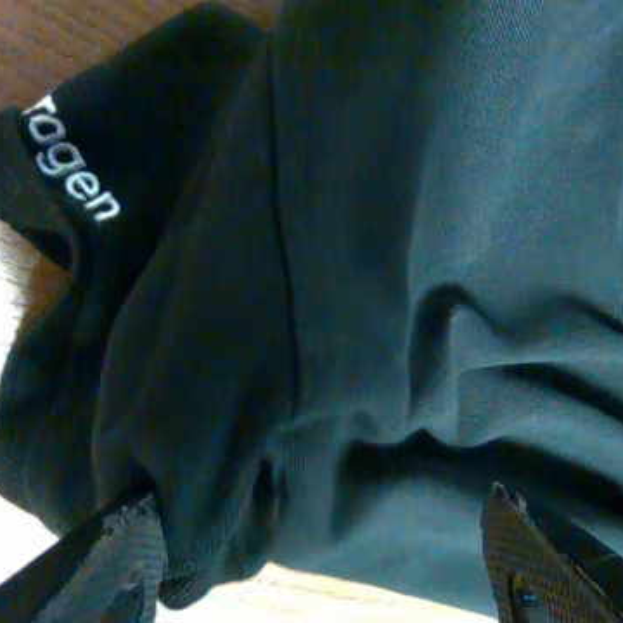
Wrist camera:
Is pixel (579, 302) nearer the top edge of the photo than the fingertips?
Yes.

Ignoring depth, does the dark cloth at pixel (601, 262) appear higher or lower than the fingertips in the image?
In the image, the dark cloth at pixel (601, 262) appears higher than the fingertips.

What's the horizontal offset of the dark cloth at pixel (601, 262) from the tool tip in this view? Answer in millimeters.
97 mm right to line up with the dark cloth at pixel (601, 262).

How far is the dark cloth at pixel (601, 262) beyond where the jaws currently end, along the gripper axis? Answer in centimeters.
11.3 cm or so.

